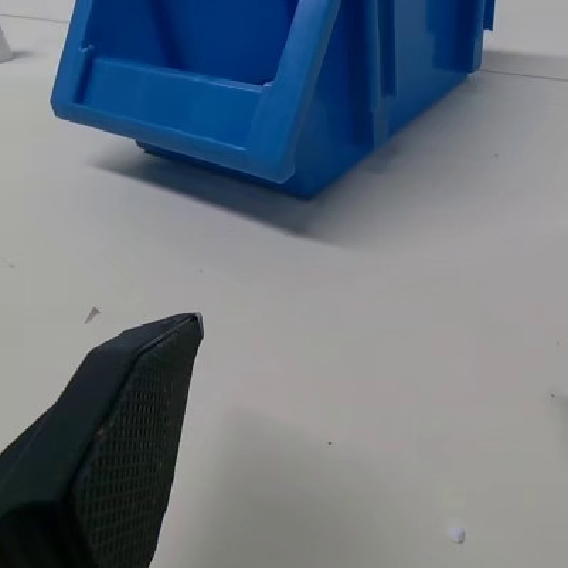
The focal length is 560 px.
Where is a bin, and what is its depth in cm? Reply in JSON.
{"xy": [374, 23], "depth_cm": 17.7}
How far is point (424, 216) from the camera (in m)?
0.19
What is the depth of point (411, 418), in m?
0.12
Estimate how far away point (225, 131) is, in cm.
17.4
